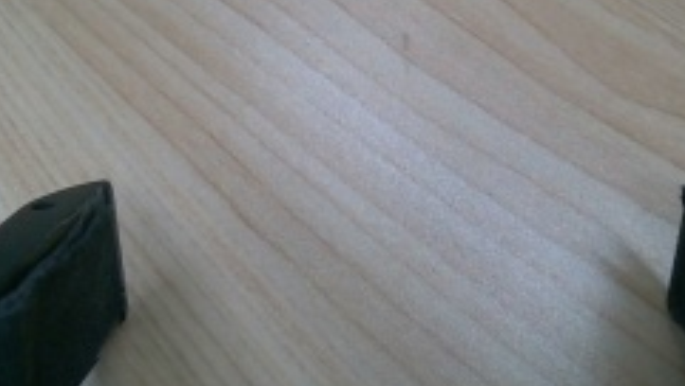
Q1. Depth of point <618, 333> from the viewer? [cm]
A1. Roughly 10.0cm.

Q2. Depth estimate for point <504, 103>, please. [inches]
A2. Roughly 4.6in.

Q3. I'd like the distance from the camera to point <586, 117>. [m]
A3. Roughly 0.116m.

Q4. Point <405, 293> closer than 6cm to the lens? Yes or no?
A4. No.

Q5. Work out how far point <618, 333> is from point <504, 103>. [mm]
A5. Roughly 45mm.

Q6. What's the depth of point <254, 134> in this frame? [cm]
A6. Roughly 11.4cm.

